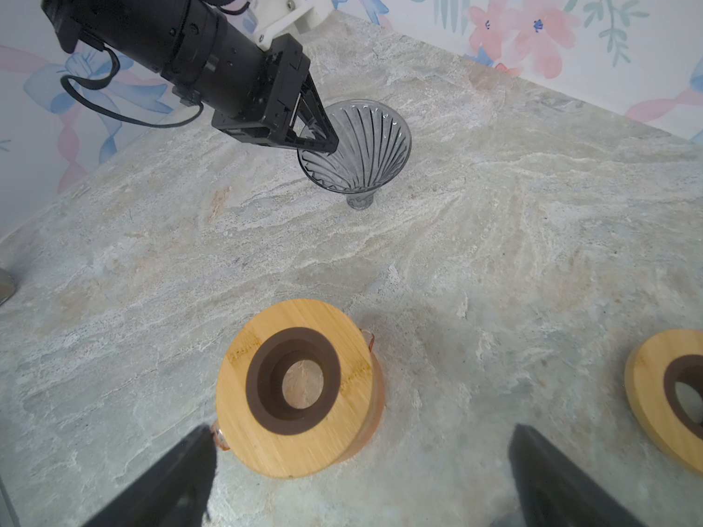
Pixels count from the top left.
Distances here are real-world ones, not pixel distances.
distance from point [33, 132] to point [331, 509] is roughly 59 centimeters
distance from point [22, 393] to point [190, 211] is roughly 24 centimeters
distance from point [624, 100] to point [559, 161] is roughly 12 centimeters
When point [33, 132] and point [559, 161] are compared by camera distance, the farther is point [33, 132].
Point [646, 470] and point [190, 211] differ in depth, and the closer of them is point [646, 470].
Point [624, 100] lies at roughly 37 centimeters from the camera.
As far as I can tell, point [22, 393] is 33 centimeters from the camera.
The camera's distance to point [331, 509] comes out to 25 centimeters.
